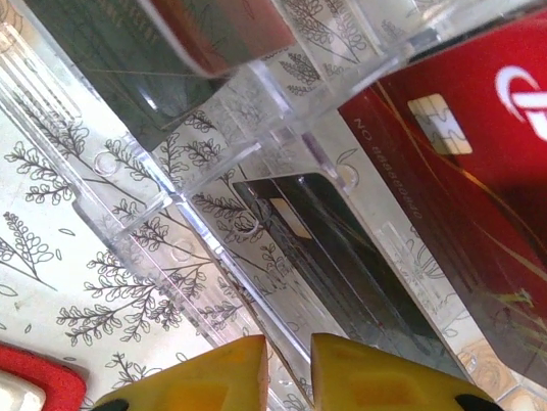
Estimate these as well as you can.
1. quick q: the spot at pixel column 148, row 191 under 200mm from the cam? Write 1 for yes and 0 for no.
1
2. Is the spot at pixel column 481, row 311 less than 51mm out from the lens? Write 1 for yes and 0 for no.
0
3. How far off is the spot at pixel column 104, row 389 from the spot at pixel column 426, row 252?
125mm.
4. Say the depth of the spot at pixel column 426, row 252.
147mm.
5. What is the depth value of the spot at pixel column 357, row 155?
136mm.
